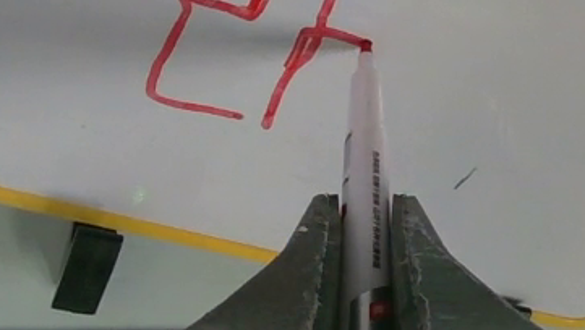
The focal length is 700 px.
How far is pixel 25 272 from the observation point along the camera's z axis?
23.3cm

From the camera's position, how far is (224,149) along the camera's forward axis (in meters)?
0.207

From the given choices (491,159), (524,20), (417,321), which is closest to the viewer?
(417,321)

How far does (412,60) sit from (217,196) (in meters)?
0.074

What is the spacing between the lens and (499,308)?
0.278 feet

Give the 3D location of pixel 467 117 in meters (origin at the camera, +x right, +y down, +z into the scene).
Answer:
(0.053, -0.014, 0.204)

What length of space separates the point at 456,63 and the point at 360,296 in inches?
4.25

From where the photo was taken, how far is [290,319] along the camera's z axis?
0.083m

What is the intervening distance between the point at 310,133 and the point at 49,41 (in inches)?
2.89

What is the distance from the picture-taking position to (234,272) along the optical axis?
256 millimetres

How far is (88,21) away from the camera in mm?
175

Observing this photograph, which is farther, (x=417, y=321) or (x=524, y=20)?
(x=524, y=20)

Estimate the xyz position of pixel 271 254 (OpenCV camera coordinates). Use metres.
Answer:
(-0.006, 0.030, 0.240)

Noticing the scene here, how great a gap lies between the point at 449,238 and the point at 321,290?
0.155 m

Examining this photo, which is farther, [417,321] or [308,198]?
[308,198]

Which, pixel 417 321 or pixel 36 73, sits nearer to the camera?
pixel 417 321

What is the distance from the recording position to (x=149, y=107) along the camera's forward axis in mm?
195

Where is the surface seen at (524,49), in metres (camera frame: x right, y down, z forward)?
(0.065, -0.033, 0.189)

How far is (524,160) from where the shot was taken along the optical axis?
217 mm

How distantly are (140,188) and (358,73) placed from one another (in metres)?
0.078

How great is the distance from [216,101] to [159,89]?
1.5 centimetres

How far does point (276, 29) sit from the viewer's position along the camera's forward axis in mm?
180

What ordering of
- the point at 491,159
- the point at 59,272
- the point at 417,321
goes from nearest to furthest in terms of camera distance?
the point at 417,321 < the point at 491,159 < the point at 59,272
